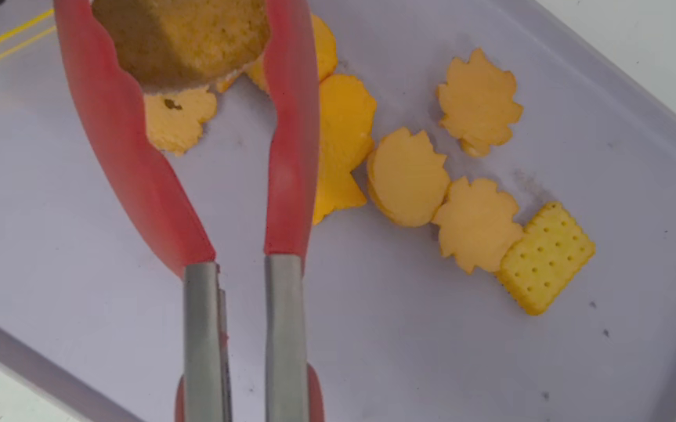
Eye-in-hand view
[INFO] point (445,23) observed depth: 11.8 in.
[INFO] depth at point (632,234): 12.5 in.
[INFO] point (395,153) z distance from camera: 10.2 in.
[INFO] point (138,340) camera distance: 8.2 in.
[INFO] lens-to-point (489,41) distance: 12.1 in.
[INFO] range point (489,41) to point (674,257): 5.7 in.
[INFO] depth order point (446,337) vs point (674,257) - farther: Point (674,257).
